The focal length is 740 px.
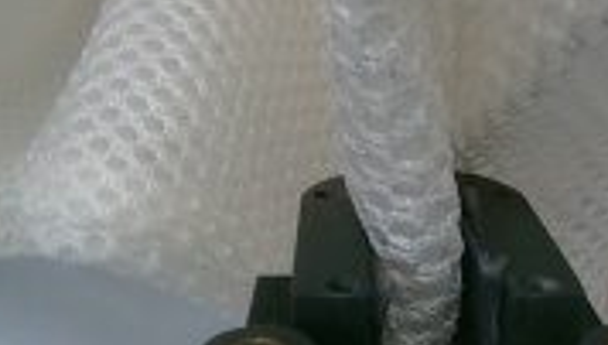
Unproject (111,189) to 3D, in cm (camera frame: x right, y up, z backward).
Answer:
(-3.3, -0.3, -13.1)

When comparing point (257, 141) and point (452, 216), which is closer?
point (452, 216)

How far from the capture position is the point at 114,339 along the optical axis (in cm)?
19.8

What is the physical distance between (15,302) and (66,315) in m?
0.019

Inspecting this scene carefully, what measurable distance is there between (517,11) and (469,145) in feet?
0.078

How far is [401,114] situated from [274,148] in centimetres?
5.8

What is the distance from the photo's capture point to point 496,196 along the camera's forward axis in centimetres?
10.0

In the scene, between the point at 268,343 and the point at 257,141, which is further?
the point at 257,141

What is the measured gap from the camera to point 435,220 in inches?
3.54

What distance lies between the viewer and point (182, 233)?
0.131m

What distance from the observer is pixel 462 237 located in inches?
3.68

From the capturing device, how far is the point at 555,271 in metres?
0.080

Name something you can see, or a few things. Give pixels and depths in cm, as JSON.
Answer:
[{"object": "cloth", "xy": [418, 319], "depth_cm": 9.3}]

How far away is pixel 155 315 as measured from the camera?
0.200 m

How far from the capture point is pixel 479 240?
8.8cm

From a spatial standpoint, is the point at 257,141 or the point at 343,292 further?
the point at 257,141

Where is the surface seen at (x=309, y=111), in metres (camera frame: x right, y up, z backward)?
(0.001, 0.012, -0.151)
